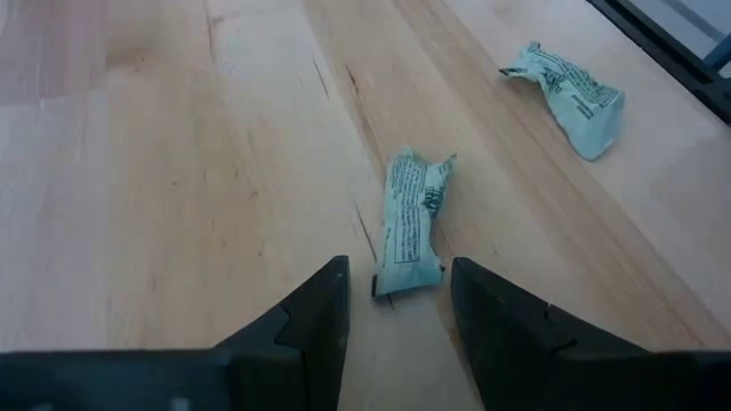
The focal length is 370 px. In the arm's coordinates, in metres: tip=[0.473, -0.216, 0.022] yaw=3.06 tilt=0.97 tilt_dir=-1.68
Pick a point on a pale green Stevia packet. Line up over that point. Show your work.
Pale green Stevia packet: at (415, 193)
Going straight down, the gripper lands at: (403, 273)
Offset right in the picture ≈ 0.003 m
Offset up in the picture ≈ 0.021 m
Picture right, in the arm's axes = (cos(yaw), sin(yaw)) = (cos(3.06), sin(3.06)) = (-0.997, 0.082)
Picture up, in the arm's axes = (-sin(yaw), cos(yaw)) = (-0.082, -0.997)
Move = offset right × picture right + offset up × picture up = 0.003 × (-0.997, 0.082) + 0.021 × (-0.082, -0.997) = (-0.005, -0.021) m
Target = tip + move = (0.473, -0.216) + (-0.005, -0.021) = (0.468, -0.237) m
Length of the move = √((-0.005)² + (-0.021)²) = 0.022 m
Lined up before the move (within 0.02 m)? 0.022 ≥ 0.02, so no
